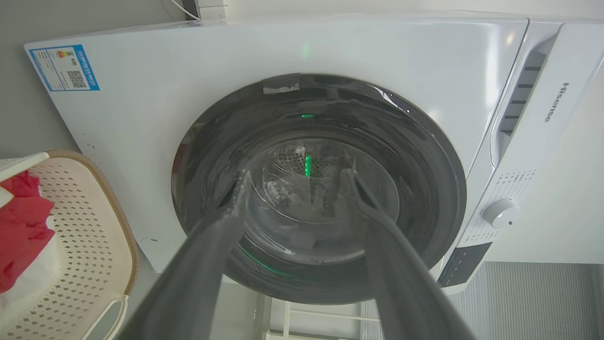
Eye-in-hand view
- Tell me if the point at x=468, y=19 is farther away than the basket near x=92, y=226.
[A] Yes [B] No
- B
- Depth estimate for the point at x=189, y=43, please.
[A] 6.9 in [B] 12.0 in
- B
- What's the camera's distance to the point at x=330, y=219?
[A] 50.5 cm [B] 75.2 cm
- A
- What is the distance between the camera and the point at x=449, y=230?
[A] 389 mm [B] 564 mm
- A
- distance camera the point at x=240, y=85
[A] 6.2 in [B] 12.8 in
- B
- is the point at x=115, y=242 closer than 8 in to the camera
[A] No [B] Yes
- A
